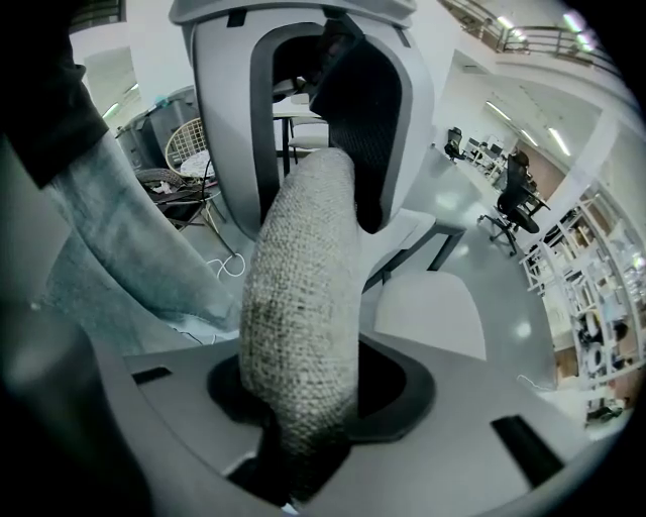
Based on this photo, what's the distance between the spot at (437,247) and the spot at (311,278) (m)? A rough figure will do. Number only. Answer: 1.41
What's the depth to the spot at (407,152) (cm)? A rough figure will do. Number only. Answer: 6
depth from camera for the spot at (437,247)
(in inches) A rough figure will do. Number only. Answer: 43
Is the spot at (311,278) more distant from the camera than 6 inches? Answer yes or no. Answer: no
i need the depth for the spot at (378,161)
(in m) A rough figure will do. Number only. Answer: 0.07
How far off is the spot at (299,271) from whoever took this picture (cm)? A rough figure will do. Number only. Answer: 6
